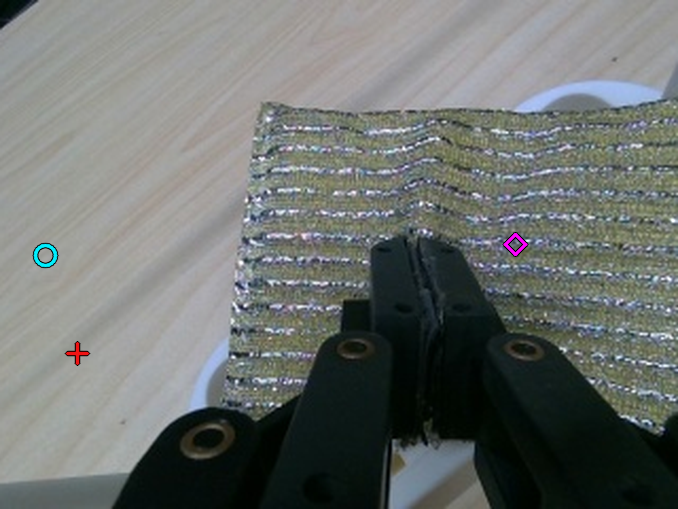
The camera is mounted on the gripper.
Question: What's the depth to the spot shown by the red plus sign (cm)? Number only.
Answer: 18.2

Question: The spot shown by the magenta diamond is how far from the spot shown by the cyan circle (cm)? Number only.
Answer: 19.1

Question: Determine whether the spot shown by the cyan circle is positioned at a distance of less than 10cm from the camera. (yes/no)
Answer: No.

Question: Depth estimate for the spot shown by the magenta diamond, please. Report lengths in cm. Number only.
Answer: 12.3

